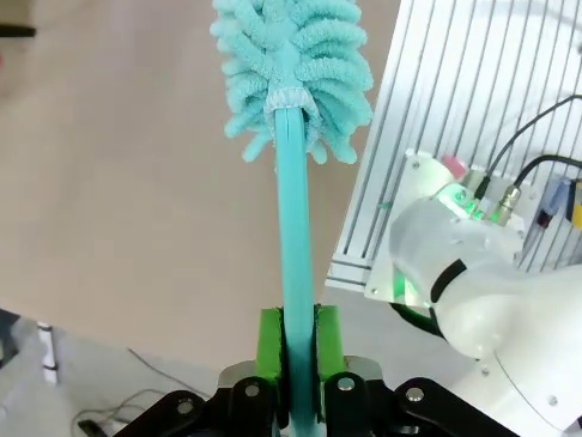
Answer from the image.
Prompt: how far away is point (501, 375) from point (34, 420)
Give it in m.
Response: 2.370

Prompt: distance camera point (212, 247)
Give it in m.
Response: 0.506

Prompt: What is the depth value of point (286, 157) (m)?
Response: 0.135

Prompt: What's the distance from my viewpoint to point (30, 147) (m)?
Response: 0.456

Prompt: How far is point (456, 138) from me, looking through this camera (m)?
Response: 0.599

